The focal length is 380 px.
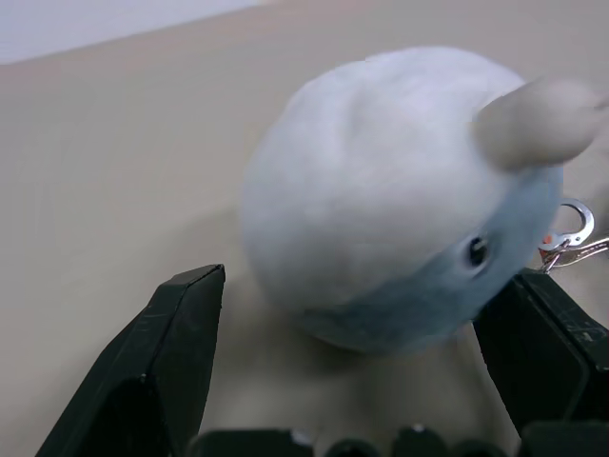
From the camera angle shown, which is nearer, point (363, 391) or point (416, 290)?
point (416, 290)

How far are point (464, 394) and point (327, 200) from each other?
0.190ft

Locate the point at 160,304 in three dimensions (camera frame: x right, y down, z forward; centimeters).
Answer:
(-2.8, 1.4, 7.4)

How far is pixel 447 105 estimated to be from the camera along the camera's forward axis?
0.066 m

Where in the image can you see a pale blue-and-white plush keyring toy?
(400,200)

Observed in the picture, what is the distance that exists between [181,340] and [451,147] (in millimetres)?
60

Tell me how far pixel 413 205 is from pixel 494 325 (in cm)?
4.2

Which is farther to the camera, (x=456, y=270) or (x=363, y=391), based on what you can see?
(x=363, y=391)

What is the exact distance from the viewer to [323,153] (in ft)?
0.226

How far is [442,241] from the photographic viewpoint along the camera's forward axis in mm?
62

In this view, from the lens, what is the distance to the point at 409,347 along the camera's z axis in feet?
0.259

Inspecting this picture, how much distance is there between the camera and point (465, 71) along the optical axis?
76 mm

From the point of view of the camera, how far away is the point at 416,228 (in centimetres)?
6.2

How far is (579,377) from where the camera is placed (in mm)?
60

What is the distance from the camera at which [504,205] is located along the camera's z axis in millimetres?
67

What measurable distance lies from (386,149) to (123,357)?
5.7 centimetres

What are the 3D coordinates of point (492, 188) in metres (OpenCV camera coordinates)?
(0.033, -0.007, 0.065)
